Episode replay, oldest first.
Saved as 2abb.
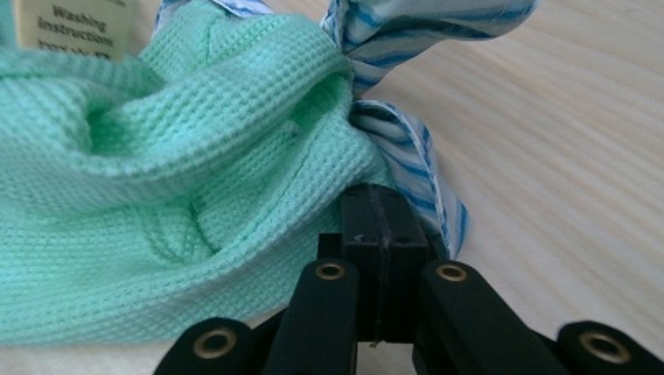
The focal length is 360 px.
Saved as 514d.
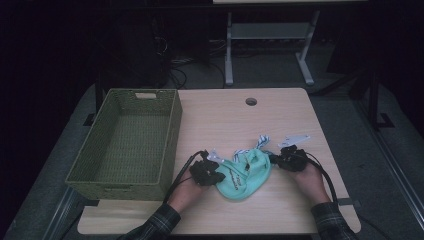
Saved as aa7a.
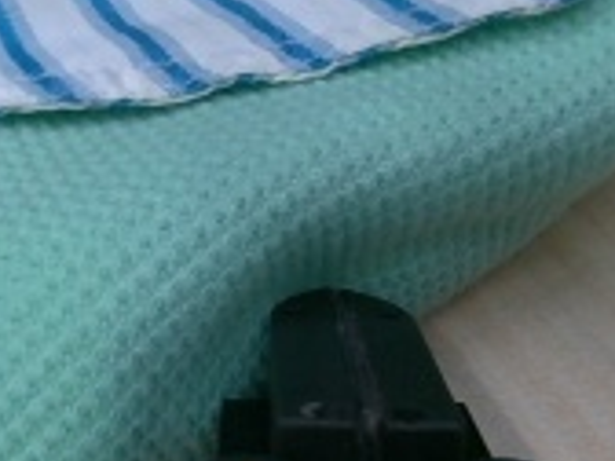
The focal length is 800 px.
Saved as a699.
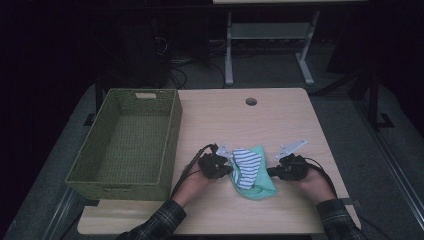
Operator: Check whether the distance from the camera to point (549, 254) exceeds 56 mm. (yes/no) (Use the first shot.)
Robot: Yes.
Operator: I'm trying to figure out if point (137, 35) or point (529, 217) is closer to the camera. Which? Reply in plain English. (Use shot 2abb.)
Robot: Closer: point (529, 217)
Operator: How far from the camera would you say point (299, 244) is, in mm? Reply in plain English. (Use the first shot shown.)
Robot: Somewhere near 92 mm.
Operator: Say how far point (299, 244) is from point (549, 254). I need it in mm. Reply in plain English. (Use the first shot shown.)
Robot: Just about 79 mm.
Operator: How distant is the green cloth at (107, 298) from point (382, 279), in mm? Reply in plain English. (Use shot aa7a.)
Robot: The distance is about 35 mm.
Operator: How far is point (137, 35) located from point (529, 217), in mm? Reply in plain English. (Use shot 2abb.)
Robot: ~171 mm
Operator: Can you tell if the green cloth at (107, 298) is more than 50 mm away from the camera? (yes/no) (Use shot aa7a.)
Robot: Yes.
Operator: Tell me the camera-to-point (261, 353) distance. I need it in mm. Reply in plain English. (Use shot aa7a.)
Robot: The depth is 90 mm.
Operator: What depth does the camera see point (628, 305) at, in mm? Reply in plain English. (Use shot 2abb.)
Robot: Depth: 104 mm.
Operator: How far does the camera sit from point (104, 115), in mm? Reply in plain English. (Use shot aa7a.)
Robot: It's 89 mm away.
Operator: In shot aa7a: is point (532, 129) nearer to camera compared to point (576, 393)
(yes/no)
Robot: Yes.
